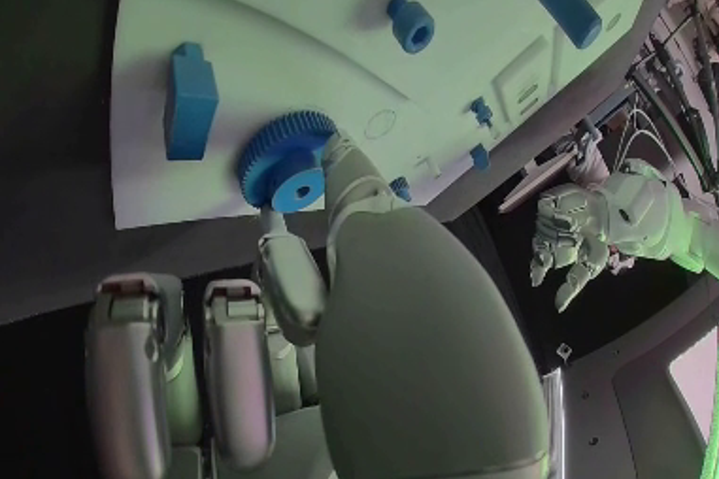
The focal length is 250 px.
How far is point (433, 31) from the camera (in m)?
0.069
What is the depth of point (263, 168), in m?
0.117
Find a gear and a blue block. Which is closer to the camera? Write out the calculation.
Gear: at (285, 165), depth ≈ 11.9 cm
Blue block: at (187, 99), depth ≈ 5.6 cm
Depths: 5.6 < 11.9
Answer: blue block
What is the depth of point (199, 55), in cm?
6.3
